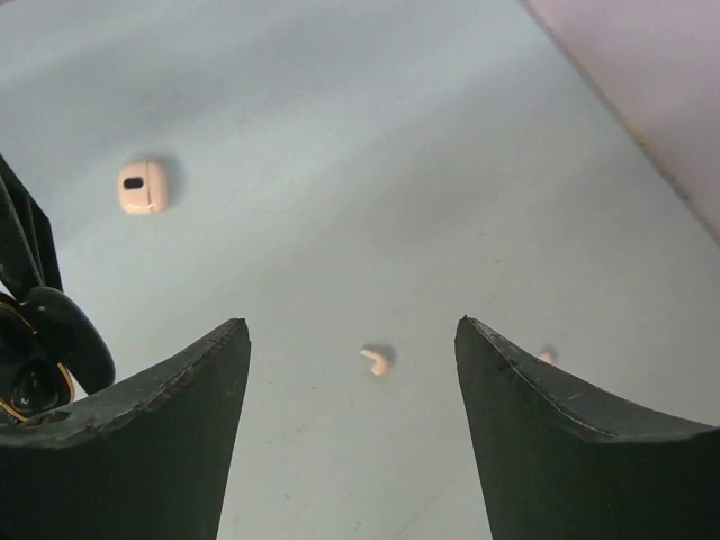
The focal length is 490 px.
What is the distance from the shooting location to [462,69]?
58.3 cm

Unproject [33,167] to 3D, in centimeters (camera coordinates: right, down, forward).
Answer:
(-32.3, -10.2, 47.0)

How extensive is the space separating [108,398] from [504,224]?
19.72 inches

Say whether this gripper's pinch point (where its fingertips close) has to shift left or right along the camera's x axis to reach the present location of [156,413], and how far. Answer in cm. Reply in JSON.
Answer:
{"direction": "left", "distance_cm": 3.1}

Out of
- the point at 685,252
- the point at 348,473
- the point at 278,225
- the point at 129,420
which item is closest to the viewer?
the point at 129,420

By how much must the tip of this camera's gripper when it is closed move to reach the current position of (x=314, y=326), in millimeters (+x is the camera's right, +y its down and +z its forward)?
(-42, 38, 325)

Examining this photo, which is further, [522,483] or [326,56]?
[326,56]

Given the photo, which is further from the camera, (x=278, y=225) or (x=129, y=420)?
(x=278, y=225)

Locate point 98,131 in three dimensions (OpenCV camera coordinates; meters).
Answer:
(-0.268, -0.142, 0.490)

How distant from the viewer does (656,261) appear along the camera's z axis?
0.557 metres

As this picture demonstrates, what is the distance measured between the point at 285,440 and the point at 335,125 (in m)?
0.332

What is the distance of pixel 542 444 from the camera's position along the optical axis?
83 mm

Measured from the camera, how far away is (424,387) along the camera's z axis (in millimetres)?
476

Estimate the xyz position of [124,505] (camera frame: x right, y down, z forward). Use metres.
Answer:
(-0.034, 0.034, 0.068)

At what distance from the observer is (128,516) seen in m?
0.070

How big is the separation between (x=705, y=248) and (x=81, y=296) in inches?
26.95

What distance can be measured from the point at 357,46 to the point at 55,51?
1.070 ft

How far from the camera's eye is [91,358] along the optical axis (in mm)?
180

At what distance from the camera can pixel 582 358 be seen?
1.673 feet

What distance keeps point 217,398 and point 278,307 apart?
0.363m

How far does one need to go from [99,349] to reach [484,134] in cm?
49.0

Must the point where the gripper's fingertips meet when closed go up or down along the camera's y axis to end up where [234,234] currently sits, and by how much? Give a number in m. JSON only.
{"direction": "up", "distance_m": 0.053}

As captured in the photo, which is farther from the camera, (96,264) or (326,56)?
(326,56)

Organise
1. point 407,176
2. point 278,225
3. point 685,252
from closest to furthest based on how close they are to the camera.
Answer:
1. point 278,225
2. point 407,176
3. point 685,252

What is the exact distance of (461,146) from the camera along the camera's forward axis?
554 mm

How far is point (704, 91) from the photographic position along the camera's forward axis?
1.692 feet

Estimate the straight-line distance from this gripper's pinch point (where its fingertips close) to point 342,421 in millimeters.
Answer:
331
